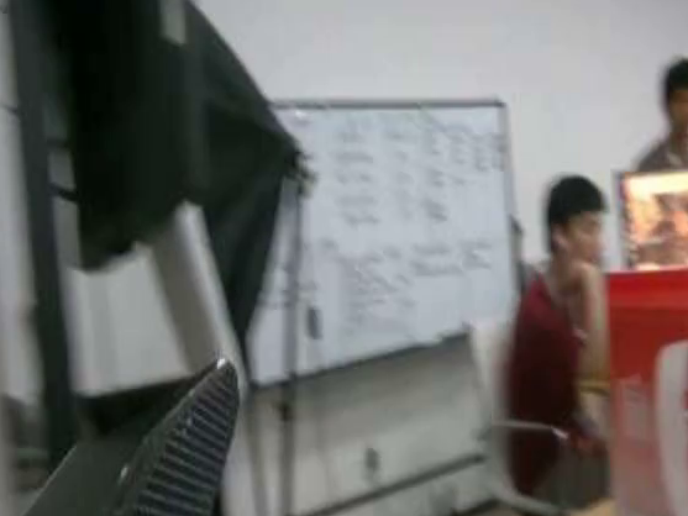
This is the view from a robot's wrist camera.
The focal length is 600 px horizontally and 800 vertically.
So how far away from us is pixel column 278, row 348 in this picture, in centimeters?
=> roughly 250.4 cm
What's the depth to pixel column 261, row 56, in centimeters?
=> roughly 265.5 cm
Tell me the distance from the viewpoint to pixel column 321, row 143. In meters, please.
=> roughly 2.622 m
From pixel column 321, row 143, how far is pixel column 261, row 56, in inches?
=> roughly 14.8 in
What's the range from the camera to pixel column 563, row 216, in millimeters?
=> roughly 1807 mm
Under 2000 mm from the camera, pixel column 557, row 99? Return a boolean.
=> false
